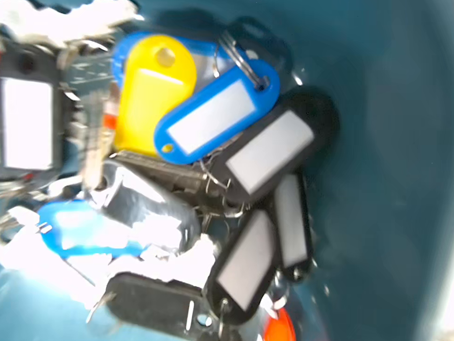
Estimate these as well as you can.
The estimated length of the blue tag @ (228, 105) is 49mm.
A grasp on the blue tag @ (228, 105) requires a jaw opening of about 19mm.
